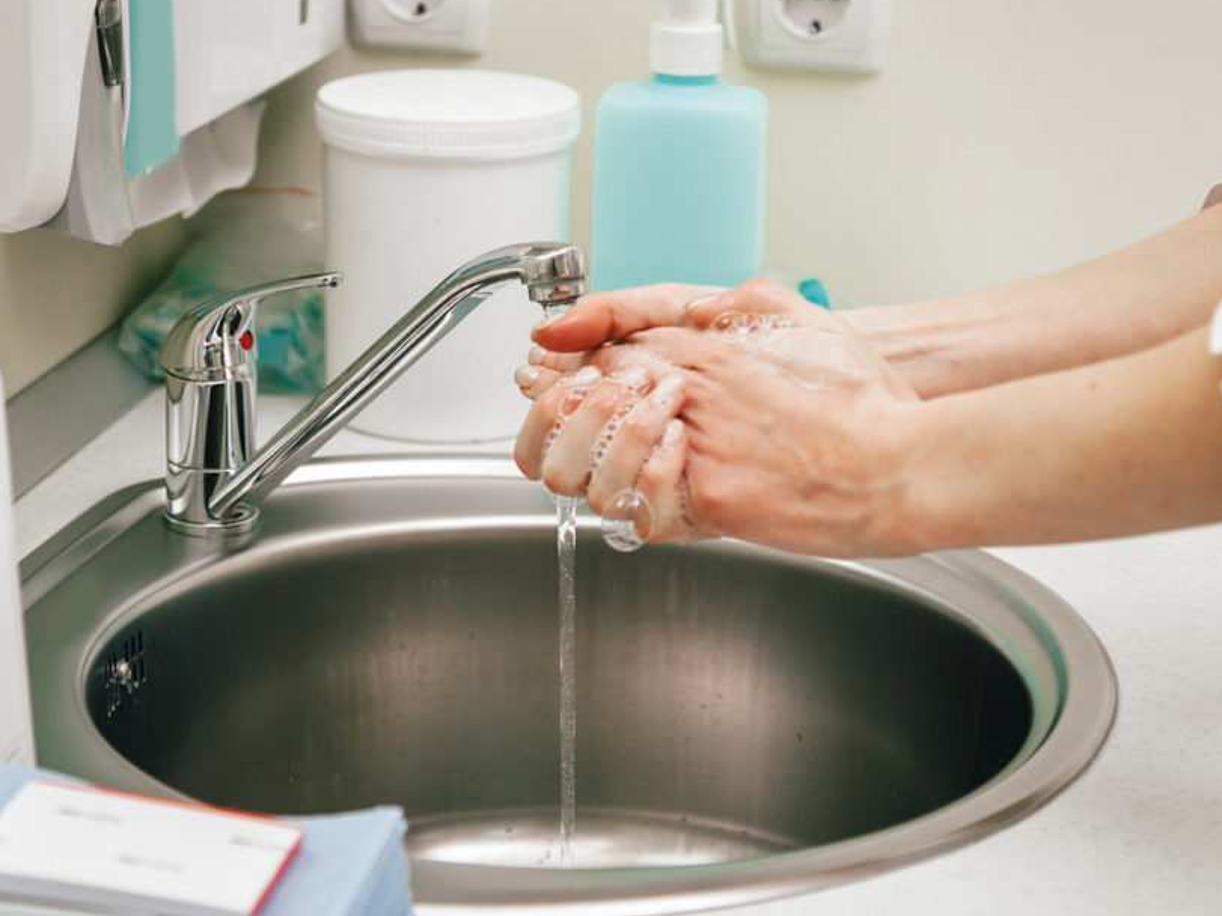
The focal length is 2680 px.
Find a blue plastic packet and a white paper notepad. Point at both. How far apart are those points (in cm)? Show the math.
Blue plastic packet: pixel (238, 265), depth ~ 154.0 cm
White paper notepad: pixel (131, 854), depth ~ 87.9 cm
Offset in the image plane ~ 24.1 cm
Depth offset = 154.0 - 87.9 = 66.1 cm
Distance = sqrt(offset in the image plane**2 + depth offset**2) = sqrt(24.1**2 + 66.1**2) = 70.4 cm
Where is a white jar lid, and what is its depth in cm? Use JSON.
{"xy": [446, 115], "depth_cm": 137.4}
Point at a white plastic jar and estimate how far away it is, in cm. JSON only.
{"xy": [437, 222], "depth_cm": 138.8}
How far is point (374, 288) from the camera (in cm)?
141.0
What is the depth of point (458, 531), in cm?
135.4
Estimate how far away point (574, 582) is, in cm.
136.8
